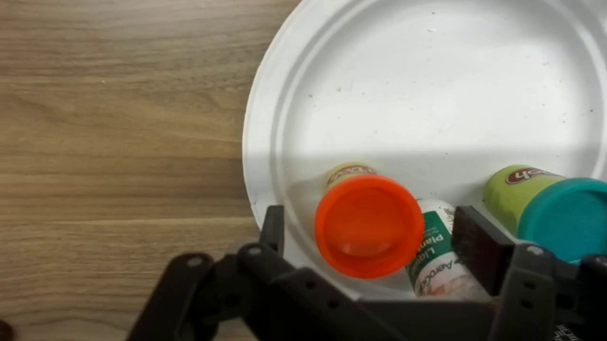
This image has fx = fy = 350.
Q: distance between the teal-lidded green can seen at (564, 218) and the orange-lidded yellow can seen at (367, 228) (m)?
0.093 m

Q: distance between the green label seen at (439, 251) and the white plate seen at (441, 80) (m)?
0.095 m

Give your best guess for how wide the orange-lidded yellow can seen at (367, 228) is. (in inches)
2.0 in

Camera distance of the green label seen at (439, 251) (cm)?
15.9 cm

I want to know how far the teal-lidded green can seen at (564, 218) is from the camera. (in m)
0.164 m

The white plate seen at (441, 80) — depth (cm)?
19.4 cm

